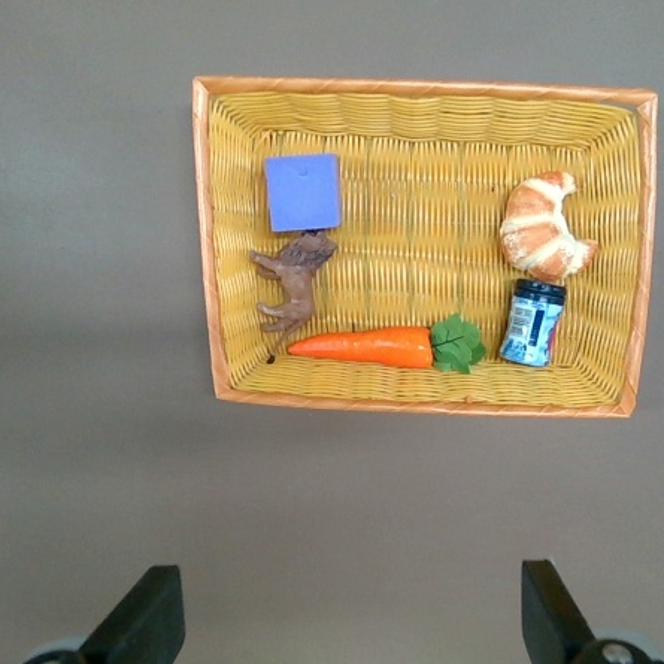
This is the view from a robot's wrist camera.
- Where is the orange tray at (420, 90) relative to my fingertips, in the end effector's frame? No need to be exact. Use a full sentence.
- In the tool frame, the offset from the fingertips to the orange tray at (420, 90) is 4 centimetres right, 25 centimetres up and 34 centimetres forward.
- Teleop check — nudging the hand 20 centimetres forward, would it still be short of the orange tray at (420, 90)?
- Yes
